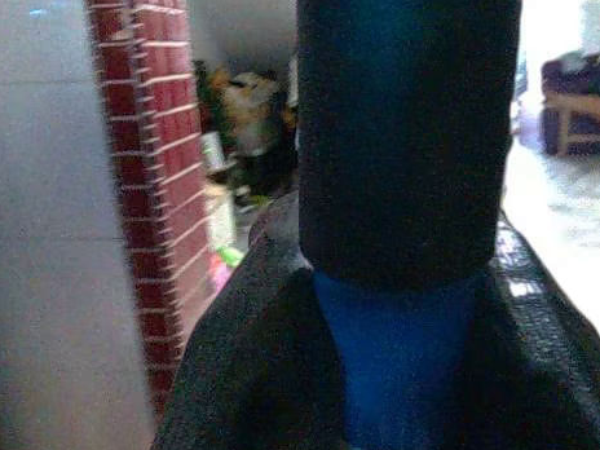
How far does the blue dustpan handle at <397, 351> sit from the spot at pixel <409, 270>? Approximately 1.1 centimetres.
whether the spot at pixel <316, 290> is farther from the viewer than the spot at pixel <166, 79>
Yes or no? No.
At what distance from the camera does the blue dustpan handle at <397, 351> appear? Approximately 6.2 centimetres.
